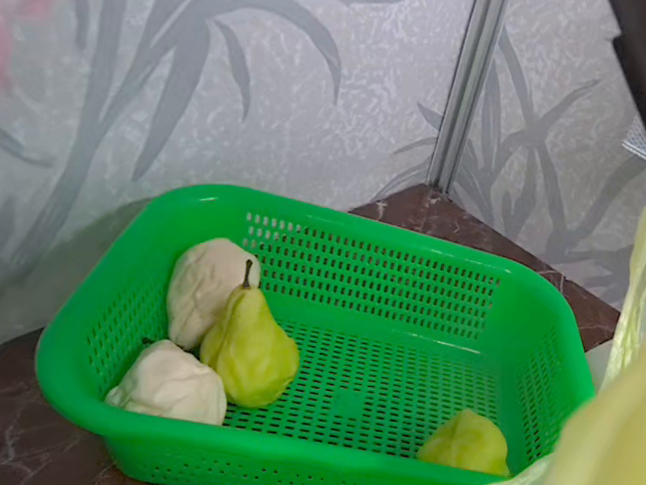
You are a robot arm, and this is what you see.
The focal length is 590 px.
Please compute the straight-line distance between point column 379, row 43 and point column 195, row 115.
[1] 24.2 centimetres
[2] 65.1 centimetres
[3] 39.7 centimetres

[1] 24.2 centimetres

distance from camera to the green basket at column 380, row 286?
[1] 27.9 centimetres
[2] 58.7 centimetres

[2] 58.7 centimetres

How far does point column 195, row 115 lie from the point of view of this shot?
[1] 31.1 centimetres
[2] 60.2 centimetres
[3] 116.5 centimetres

[2] 60.2 centimetres

